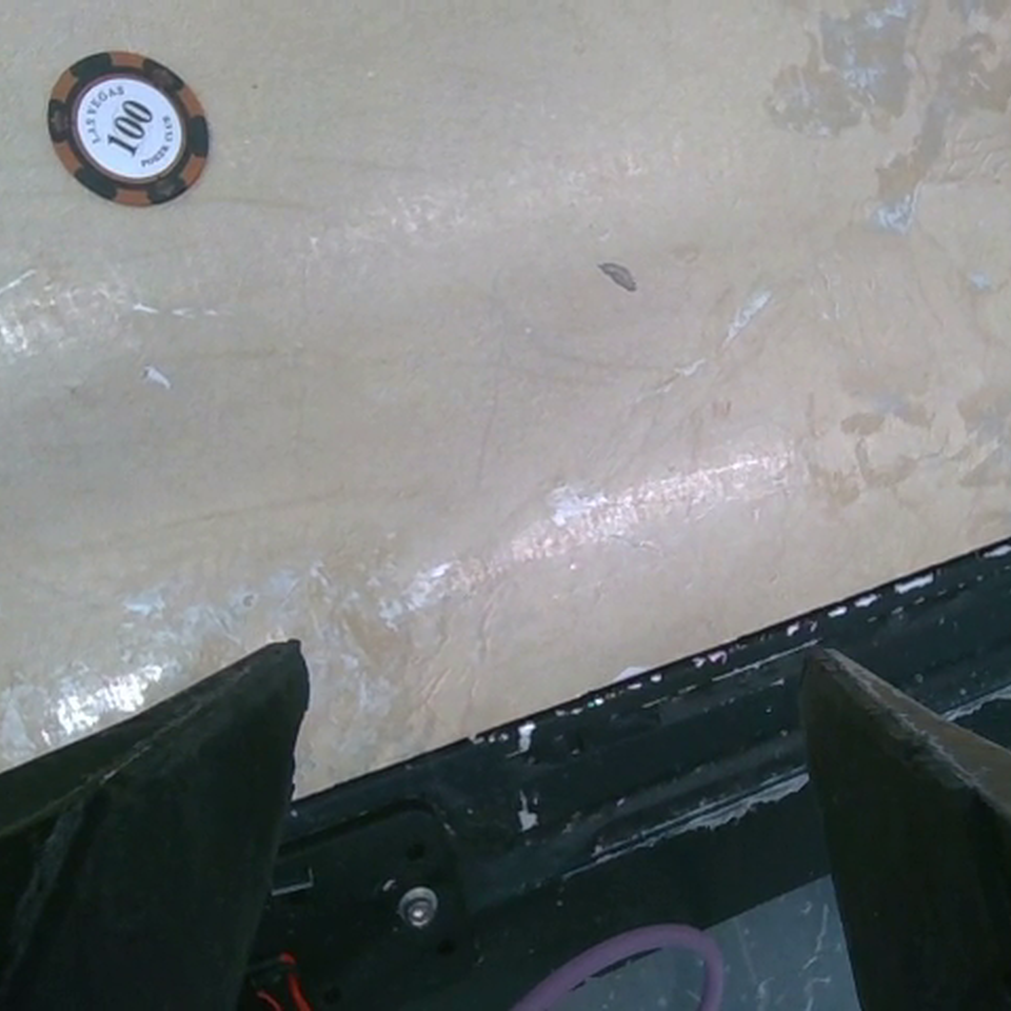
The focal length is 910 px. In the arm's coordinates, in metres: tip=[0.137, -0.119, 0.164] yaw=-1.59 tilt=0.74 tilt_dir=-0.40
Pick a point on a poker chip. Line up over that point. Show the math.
Poker chip: pixel (125, 110)
Going straight down, the gripper lands at: (417, 510)
Gap right in the image ≈ -0.077 m
Gap up in the image ≈ 0.116 m
Image right, in the arm's axes = (cos(yaw), sin(yaw)) = (cos(-1.59), sin(-1.59)) = (-0.019, -1.000)
Image up, in the arm's axes = (-sin(yaw), cos(yaw)) = (1.000, -0.019)
Move = gap right * image right + gap up * image up = -0.077 * (-0.019, -1.000) + 0.116 * (1.000, -0.019) = (0.117, 0.075) m
New position = tip + move = (0.137, -0.119) + (0.117, 0.075) = (0.254, -0.044) m
Distance to move = sqrt(0.117^2 + 0.075^2) = 0.139 m
Lined up before the move (within 0.02 m)? 0.139 >= 0.02, so no
